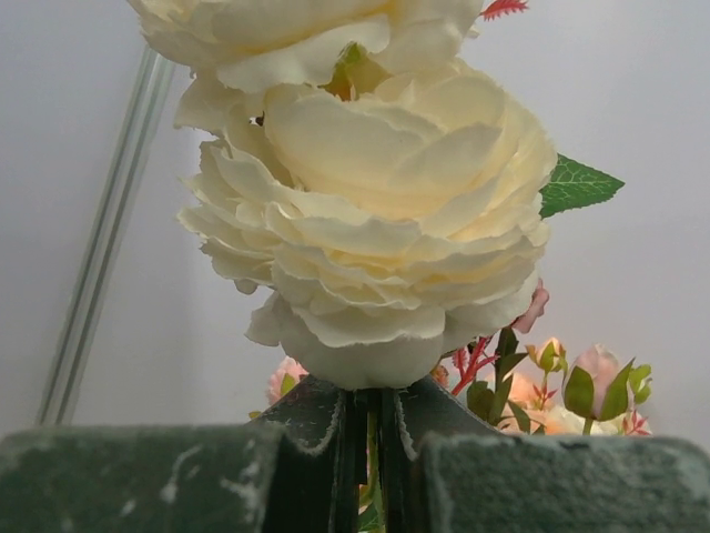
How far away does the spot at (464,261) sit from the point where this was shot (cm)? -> Looks like 7.6 cm.
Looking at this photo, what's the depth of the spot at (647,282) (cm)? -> About 44.7 cm from the camera.
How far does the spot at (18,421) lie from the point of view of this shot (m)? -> About 0.700 m from the camera.
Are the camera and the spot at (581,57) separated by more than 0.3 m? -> Yes.
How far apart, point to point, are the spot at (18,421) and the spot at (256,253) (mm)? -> About 798 mm, straight-line.
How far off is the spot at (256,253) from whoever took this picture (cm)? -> Around 8.2 cm.
